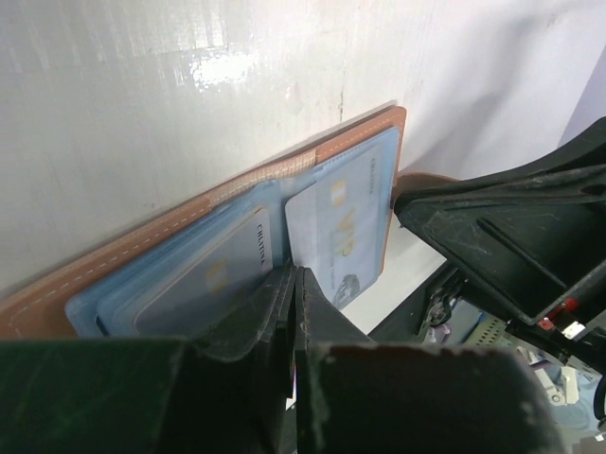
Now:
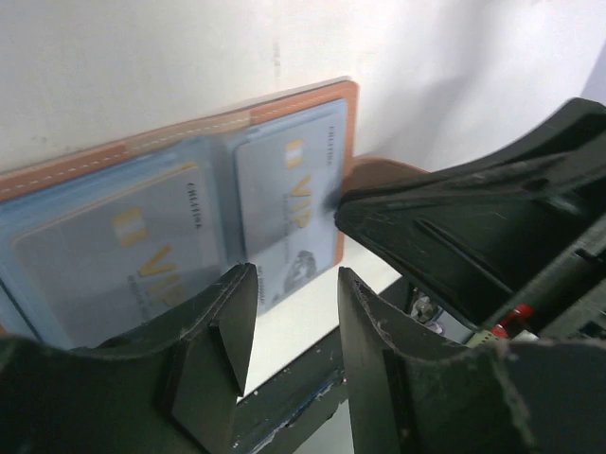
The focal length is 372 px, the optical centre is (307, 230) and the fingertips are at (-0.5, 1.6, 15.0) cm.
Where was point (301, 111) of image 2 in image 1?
[358, 144]
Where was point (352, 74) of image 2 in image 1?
[400, 99]
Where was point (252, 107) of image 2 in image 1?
[317, 144]
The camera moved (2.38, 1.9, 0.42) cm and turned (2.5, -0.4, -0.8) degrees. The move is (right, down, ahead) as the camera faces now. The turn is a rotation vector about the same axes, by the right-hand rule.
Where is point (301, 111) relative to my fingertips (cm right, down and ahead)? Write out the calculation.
In image 1: (358, 144)
Lens distortion: small
Without the rotation = (358, 144) rotated by (-2.5, 0.4, 0.8) degrees = (361, 162)
Parallax in x = 361 − 301 = 60 px
Pixels from centre = 361 − 307 = 54 px
Depth = (focal length × move right − pixels from centre × move ahead) ÷ parallax = (372 × 2.38 − 54 × 0.42) ÷ 60 = (885.36 − 22.68) ÷ 60 = 862.68 ÷ 60 = 14.4 cm
Right of the camera = (x − centre x) × depth ÷ focal length = (301 − 307) × 14.4 ÷ 372 = -0.2 cm
Down from the camera = (y − centre y) × depth ÷ focal length = (111 − 230) × 14.4 ÷ 372 = -4.6 cm
Offset = (right, down, depth) − fingertips = (-0.2, -4.6, 14.4) − (-0.5, 1.6, 15.0) = (0.3, -6.2, -0.6) cm
Would closing now pinch that exact spot? no
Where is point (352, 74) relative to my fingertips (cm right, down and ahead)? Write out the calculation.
In image 1: (400, 99)
Lens distortion: small
Without the rotation = (400, 99) rotated by (-2.5, 0.4, 0.8) degrees = (403, 118)
Parallax in x = 403 − 352 = 51 px
Pixels from centre = 403 − 307 = 96 px
Depth = (focal length × move right − pixels from centre × move ahead) ÷ parallax = (372 × 2.38 − 96 × 0.42) ÷ 51 = (885.36 − 40.32) ÷ 51 = 845.04 ÷ 51 = 16.6 cm
Right of the camera = (x − centre x) × depth ÷ focal length = (352 − 307) × 16.6 ÷ 372 = 2.0 cm
Down from the camera = (y − centre y) × depth ÷ focal length = (74 − 230) × 16.6 ÷ 372 = -7.0 cm
Offset = (right, down, depth) − fingertips = (2.0, -7.0, 16.6) − (-0.5, 1.6, 15.0) = (2.5, -8.6, 1.6) cm
Would closing now pinch that exact spot? no
